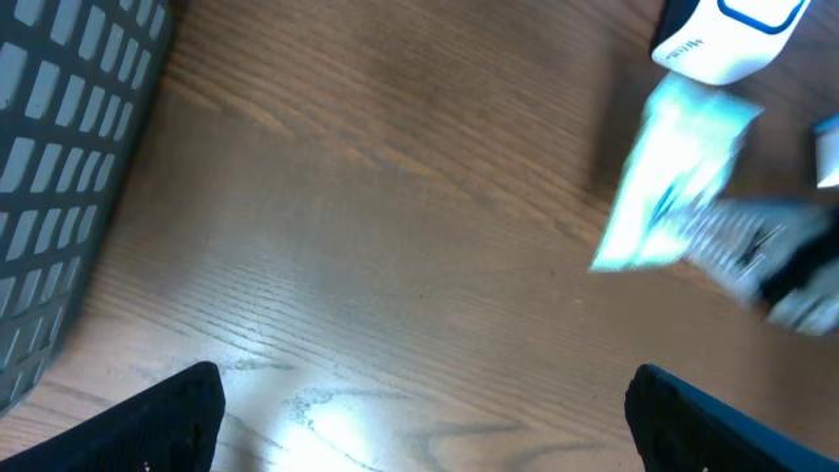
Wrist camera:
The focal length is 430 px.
the pale green plastic packet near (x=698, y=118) along-axis offset from the jaw tips = 9.3 inches
offset from gripper axis to the white barcode scanner = 9.8 inches to the right, then 2.6 inches up
the pale green plastic packet vertical alignment error from the gripper axis, hand camera = 0.6 inches up
the white barcode scanner offset from the fingertips along pointing direction = 12.5 inches
the pale green plastic packet lateral side relative to the gripper = right
